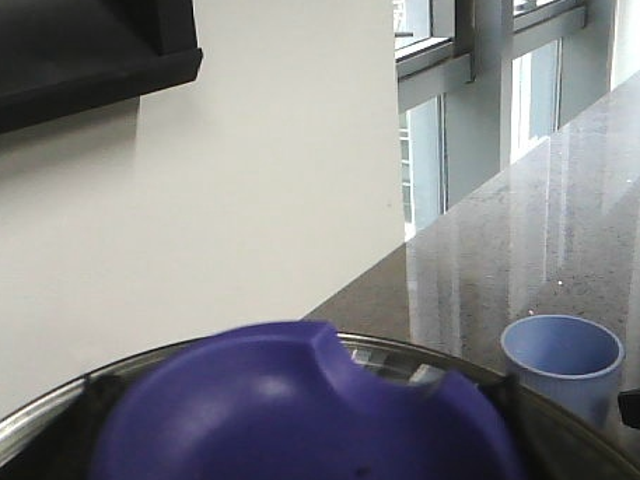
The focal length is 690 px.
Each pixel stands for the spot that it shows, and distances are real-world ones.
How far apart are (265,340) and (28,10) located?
0.41 m

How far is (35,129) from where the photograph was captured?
480 mm

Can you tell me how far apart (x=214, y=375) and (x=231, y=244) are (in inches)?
22.41

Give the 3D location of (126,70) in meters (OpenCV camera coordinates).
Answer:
(-0.128, -0.112, 0.455)

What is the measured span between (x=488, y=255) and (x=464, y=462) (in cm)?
80.5

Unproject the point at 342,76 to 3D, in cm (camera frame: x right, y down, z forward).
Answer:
(2.4, -17.9, 75.4)

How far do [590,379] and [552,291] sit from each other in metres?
0.30

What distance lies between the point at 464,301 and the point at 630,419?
33.0cm

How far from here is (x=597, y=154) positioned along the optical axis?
117.3cm

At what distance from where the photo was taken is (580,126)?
133.6 cm

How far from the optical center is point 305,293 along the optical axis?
78.0 centimetres

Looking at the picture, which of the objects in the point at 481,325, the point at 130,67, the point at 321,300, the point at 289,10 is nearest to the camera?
the point at 130,67

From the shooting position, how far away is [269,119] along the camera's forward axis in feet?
2.20

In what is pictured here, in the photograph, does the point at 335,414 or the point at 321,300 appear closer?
the point at 335,414

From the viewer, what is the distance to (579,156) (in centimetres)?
117.3

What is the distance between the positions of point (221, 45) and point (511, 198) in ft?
1.89

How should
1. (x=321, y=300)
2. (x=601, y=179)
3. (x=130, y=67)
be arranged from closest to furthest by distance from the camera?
(x=130, y=67) → (x=321, y=300) → (x=601, y=179)

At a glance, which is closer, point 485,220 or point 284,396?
point 284,396

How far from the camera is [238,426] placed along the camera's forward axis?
9.1cm

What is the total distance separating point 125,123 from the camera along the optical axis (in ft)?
1.77

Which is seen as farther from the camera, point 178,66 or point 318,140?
point 318,140

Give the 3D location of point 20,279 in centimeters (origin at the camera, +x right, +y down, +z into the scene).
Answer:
(-21.3, 2.8, 48.8)

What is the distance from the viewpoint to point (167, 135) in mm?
573
